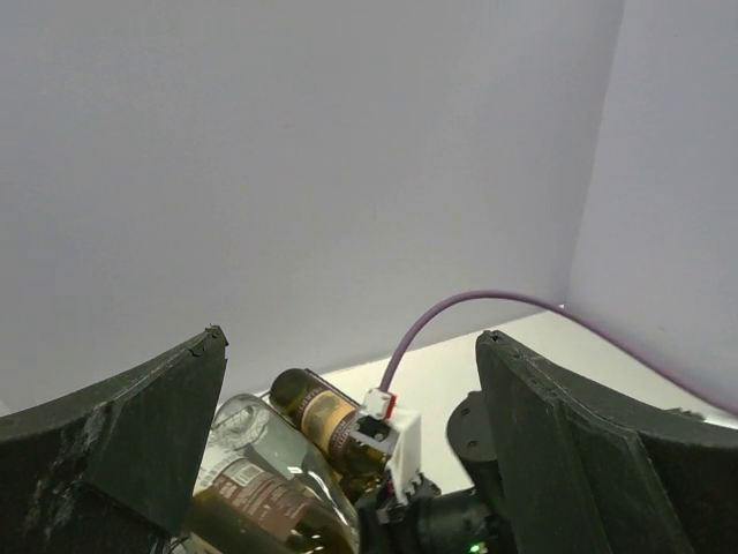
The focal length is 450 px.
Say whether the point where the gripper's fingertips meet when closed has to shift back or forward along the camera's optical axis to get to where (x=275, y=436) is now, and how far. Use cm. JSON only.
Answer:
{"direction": "forward", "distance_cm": 42.8}

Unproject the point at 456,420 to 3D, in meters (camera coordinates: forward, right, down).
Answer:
(0.286, 0.053, 0.088)

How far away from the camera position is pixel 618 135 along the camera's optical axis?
3.095 feet

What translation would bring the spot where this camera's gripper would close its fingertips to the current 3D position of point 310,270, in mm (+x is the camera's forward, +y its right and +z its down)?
(697, -108, -41)

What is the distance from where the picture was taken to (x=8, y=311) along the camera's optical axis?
2.192 feet

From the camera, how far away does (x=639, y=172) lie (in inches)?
36.20

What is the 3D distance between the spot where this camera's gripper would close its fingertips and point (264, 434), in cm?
48.6

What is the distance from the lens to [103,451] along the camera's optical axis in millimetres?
81

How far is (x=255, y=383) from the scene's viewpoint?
90.2 cm

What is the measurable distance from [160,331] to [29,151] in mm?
329

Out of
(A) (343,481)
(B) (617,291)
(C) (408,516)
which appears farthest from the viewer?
(B) (617,291)

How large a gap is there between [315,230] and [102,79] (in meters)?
0.383

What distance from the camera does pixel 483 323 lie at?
1091 mm

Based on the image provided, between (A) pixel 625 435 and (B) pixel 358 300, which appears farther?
(B) pixel 358 300

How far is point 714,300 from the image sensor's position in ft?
2.754

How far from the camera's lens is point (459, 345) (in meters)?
1.037

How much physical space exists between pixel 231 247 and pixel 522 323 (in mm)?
720

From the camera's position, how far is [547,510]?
93 millimetres

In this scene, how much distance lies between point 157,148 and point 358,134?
1.042 feet

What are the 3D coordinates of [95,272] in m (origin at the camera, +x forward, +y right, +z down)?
(0.695, -0.430, -0.015)

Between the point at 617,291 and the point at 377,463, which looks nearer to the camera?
the point at 377,463

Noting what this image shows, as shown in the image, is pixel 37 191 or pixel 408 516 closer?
pixel 408 516

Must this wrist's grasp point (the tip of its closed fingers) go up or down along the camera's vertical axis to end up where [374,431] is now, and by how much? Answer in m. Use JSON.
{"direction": "down", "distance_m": 0.094}

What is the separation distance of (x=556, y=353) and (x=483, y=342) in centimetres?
94.5

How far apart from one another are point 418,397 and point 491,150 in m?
0.510

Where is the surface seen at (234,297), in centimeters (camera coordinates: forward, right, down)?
(80.6, -24.5, 2.6)

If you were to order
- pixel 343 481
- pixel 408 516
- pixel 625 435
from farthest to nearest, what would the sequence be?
1. pixel 343 481
2. pixel 408 516
3. pixel 625 435
